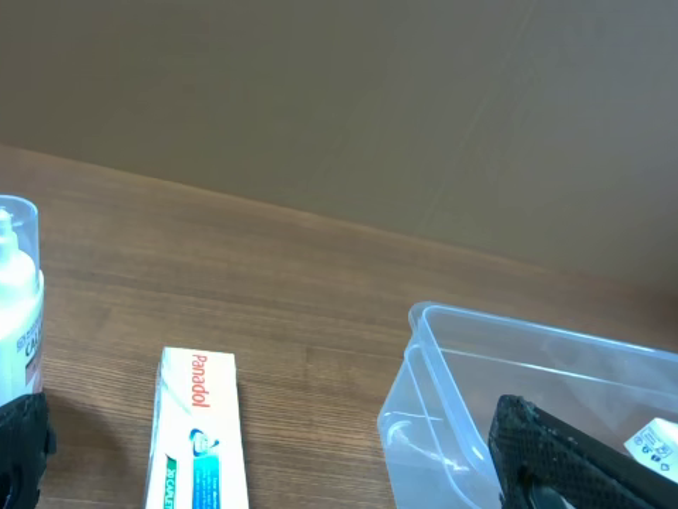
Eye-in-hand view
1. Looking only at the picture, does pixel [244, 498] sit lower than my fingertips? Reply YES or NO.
YES
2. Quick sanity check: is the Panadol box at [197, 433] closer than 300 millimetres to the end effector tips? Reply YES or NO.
YES
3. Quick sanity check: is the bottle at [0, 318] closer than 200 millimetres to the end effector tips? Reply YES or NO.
YES
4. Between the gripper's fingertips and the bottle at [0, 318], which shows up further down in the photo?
the gripper's fingertips
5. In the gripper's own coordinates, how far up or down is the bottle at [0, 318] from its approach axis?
down by 39 millimetres
